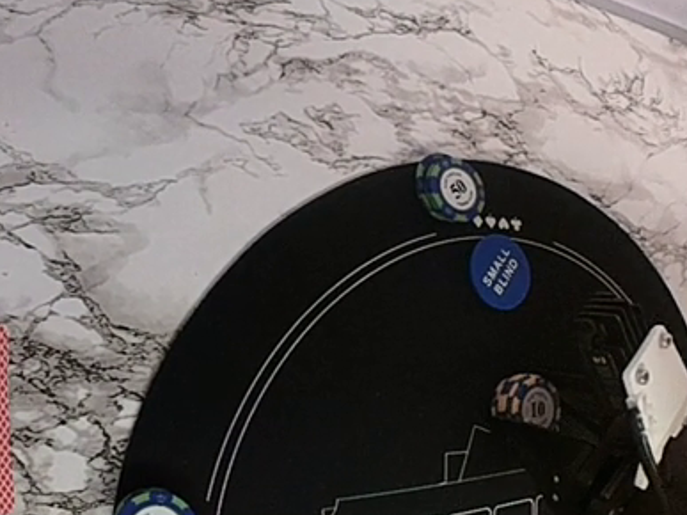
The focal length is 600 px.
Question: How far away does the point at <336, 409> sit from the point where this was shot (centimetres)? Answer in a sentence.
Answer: Seen from the camera, the point at <336, 409> lies at a depth of 31.5 centimetres.

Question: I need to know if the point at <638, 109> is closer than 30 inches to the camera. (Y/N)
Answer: Y

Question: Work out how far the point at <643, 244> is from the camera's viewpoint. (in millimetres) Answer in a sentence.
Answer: The distance between the lens and the point at <643, 244> is 454 millimetres.

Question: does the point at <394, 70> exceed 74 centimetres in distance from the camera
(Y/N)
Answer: N

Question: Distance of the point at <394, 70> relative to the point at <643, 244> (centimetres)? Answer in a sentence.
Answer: The Euclidean distance from the point at <643, 244> to the point at <394, 70> measures 24.9 centimetres.

